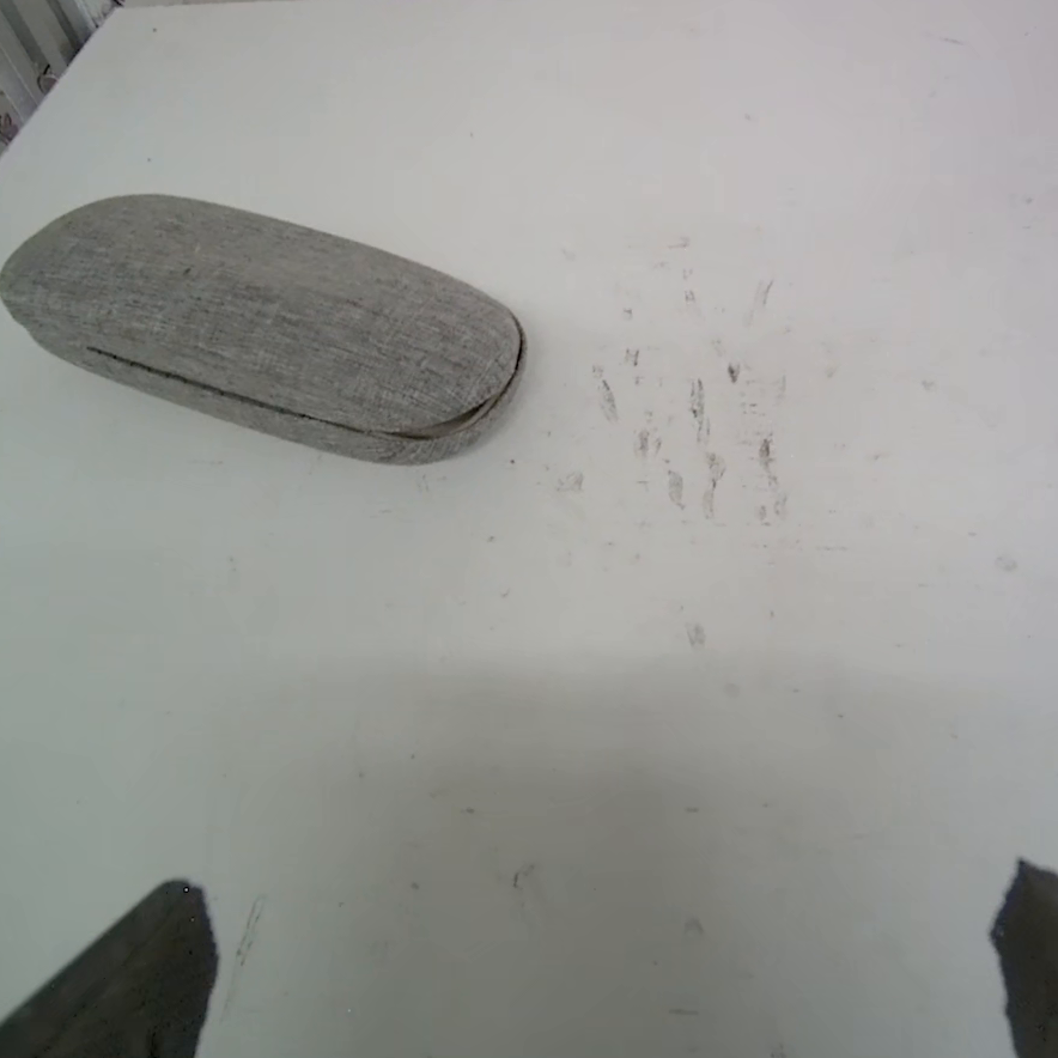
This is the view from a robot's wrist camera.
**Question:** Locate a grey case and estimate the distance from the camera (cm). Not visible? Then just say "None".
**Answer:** [261, 324], 22.5 cm

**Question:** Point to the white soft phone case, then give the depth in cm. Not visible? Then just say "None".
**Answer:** None

